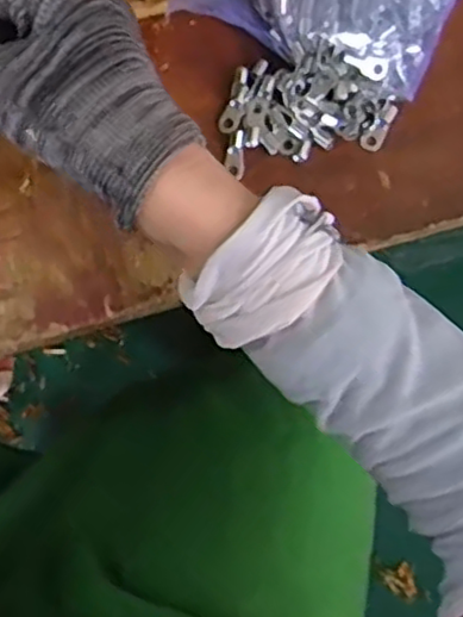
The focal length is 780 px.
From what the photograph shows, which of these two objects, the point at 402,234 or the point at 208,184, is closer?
the point at 208,184

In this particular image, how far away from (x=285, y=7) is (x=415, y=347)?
23.1cm

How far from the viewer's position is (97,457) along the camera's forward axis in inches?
26.43

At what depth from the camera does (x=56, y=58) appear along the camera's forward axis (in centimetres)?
26.9

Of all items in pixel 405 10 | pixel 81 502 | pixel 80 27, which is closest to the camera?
pixel 80 27

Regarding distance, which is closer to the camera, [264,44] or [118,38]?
[118,38]

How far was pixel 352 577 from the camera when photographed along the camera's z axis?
567mm

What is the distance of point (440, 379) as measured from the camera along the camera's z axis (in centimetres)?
29.0

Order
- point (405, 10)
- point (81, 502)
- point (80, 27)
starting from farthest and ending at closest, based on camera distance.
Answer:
1. point (81, 502)
2. point (405, 10)
3. point (80, 27)

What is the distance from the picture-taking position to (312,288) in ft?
0.93

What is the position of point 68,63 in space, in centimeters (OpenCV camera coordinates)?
(-5.9, -8.8, 26.9)

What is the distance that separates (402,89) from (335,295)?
0.689 feet

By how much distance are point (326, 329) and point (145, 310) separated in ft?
0.56

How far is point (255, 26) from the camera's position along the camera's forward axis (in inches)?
17.36

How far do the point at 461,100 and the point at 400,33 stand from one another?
5.9cm

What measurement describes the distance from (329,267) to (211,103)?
20.5 cm

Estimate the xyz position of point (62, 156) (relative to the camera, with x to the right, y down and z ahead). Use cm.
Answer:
(-6.2, -5.6, 27.8)

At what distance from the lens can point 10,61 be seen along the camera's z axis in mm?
269

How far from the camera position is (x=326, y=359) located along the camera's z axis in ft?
0.95

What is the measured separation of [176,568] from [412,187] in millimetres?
307

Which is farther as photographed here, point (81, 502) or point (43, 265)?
point (81, 502)

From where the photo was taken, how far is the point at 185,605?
1.750 ft

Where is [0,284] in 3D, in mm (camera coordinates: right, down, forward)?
(-132, -14, 437)
